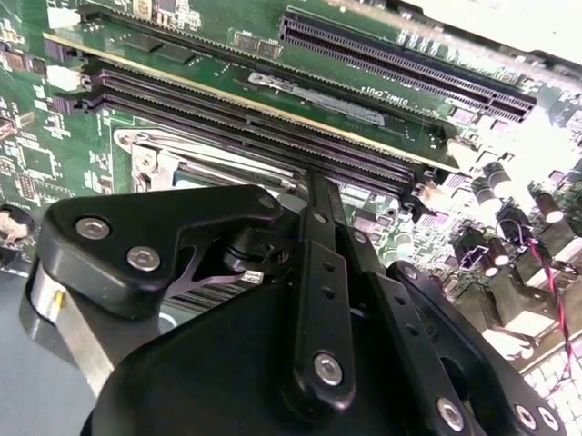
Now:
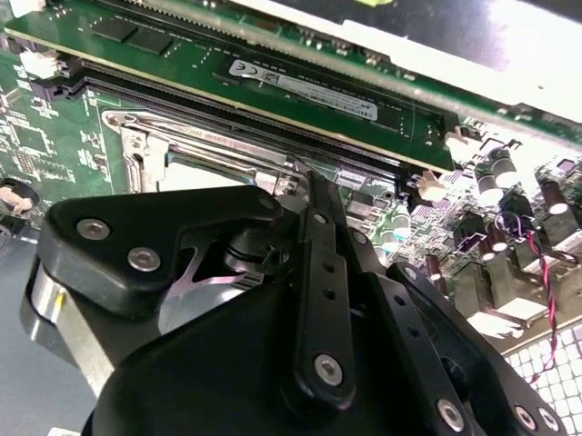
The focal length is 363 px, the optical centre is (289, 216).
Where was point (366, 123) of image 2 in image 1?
[375, 127]
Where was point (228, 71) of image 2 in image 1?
[247, 79]
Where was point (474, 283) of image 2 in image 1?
[478, 304]
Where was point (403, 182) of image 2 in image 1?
[406, 194]
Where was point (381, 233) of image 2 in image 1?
[384, 254]
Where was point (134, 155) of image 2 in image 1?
[141, 175]
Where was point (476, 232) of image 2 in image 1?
[478, 246]
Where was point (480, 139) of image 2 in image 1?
[477, 151]
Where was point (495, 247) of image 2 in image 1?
[497, 261]
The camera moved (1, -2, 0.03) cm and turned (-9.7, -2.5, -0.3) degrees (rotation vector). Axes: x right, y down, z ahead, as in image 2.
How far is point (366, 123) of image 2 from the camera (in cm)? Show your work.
In image 1: (375, 127)
Lens distortion: small
With the camera's turn undone = (375, 127) rotated by (9.7, 2.5, 0.3) degrees = (398, 57)
Shift in y = 57 - 123 = -66 px
Pixels from centre = 57 - 216 = -159 px
Depth = (focal length × move down - pixels from centre × move ahead) / shift = (363 × (-2) - (-159) × 0.03) / (-66) = (-726 - (-4.77)) / (-66) = -721.23 / (-66) = 10.9 cm
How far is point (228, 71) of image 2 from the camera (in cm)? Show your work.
In image 1: (247, 79)
Lens distortion: small
With the camera's turn undone = (247, 79) rotated by (9.7, 2.5, 0.3) degrees = (261, 4)
Shift in y = 4 - 71 = -67 px
Pixels from centre = 4 - 216 = -212 px
Depth = (focal length × move down - pixels from centre × move ahead) / shift = (363 × (-2) - (-212) × 0.03) / (-67) = (-726 - (-6.36)) / (-67) = -719.64 / (-67) = 10.7 cm
